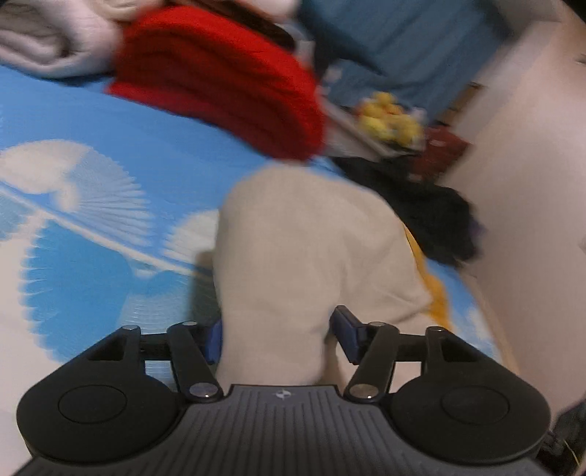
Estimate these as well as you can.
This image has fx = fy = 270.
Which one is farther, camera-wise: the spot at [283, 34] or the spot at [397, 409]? the spot at [283, 34]
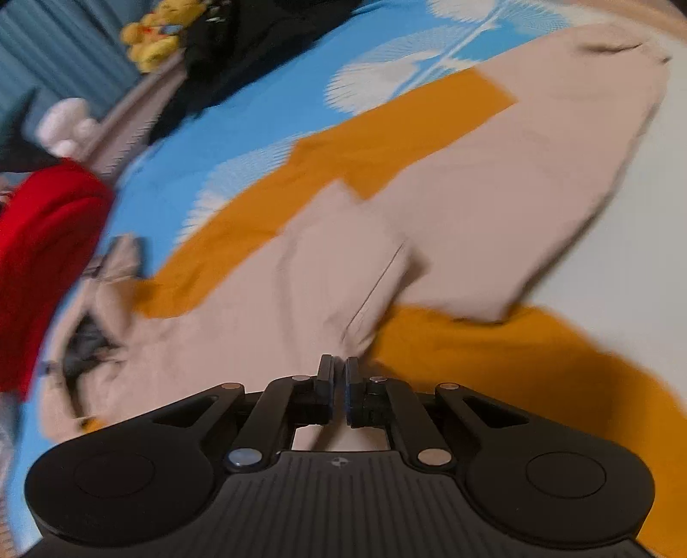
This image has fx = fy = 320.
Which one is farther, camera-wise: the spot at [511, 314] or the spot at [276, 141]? the spot at [276, 141]
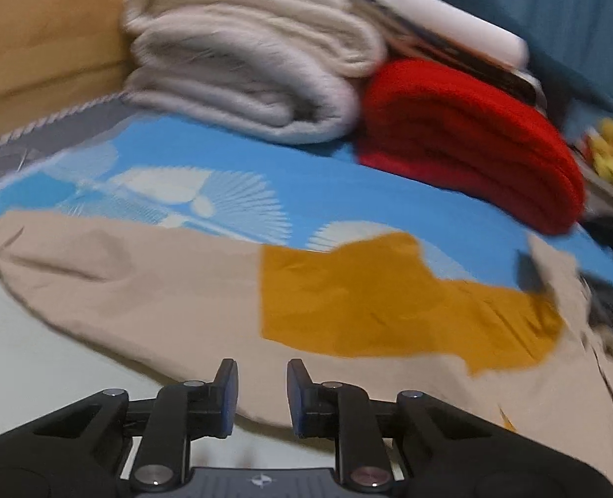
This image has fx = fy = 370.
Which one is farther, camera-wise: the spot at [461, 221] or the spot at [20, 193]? the spot at [461, 221]
